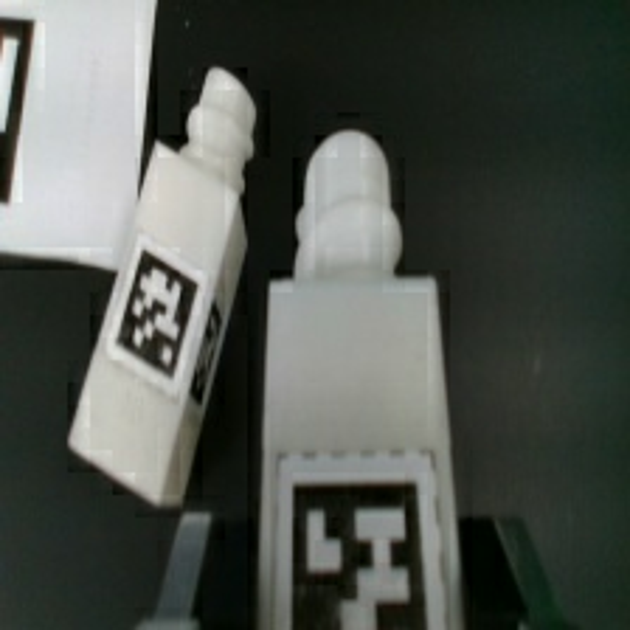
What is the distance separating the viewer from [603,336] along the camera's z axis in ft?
0.601

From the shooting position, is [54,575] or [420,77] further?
[420,77]

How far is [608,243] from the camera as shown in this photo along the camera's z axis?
0.190 m

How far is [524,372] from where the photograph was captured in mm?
178

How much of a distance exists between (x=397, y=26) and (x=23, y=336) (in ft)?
0.553

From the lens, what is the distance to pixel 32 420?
0.164m

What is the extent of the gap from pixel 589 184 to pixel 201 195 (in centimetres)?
16.3

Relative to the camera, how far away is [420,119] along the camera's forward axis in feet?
0.632

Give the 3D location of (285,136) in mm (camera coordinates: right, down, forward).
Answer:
(-14, -41, 187)

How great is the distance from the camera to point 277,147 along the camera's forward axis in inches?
7.34

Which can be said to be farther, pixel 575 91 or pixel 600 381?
pixel 575 91

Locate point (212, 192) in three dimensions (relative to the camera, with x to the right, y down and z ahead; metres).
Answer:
(-0.036, -0.022, 0.149)

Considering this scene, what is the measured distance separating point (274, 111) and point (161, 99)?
0.153ft

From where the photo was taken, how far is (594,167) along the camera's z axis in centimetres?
19.5

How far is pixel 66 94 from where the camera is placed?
0.184 meters

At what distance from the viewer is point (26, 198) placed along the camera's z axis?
0.176 metres

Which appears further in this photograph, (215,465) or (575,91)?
(575,91)

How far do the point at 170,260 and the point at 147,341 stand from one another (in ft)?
0.054

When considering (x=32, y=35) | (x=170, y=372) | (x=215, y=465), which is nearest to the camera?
(x=170, y=372)

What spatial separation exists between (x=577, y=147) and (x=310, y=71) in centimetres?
11.9

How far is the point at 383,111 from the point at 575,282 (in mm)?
89

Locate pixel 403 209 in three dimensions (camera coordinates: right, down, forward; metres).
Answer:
(0.035, -0.024, 0.186)

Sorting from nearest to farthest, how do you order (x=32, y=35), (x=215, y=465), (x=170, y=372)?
(x=170, y=372) < (x=215, y=465) < (x=32, y=35)
